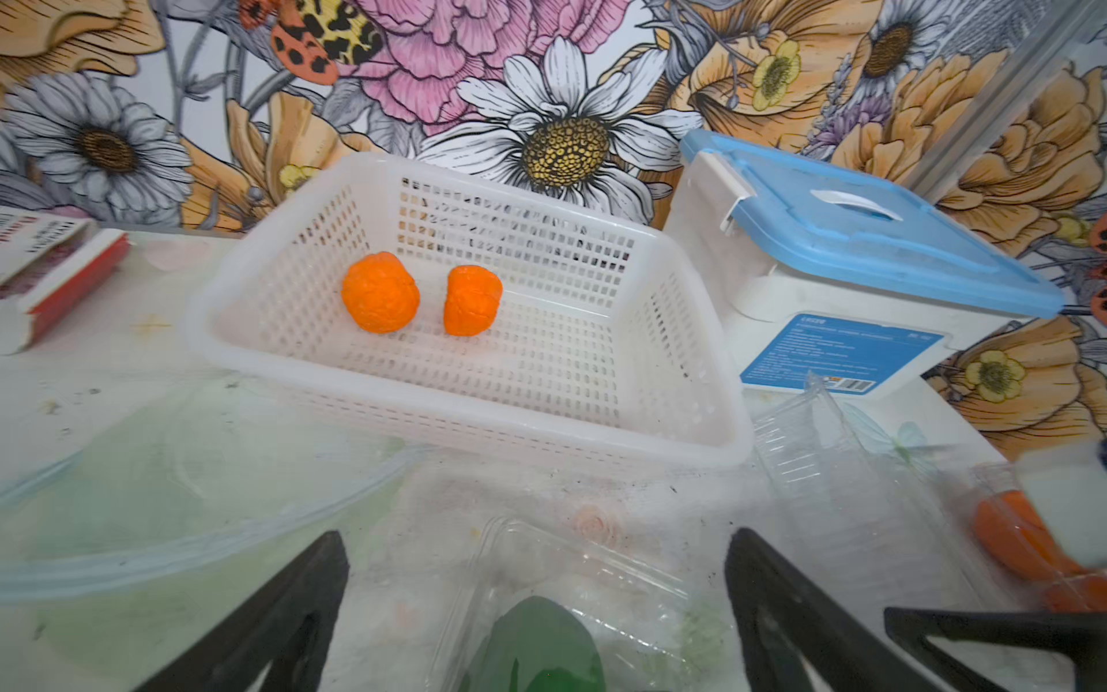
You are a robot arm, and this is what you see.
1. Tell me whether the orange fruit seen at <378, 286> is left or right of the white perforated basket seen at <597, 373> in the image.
Left
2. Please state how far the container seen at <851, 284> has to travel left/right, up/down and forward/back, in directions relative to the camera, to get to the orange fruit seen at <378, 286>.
15.5 inches to the left; 0.1 inches down; 0.0 inches forward
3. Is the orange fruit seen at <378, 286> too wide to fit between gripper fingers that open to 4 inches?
No
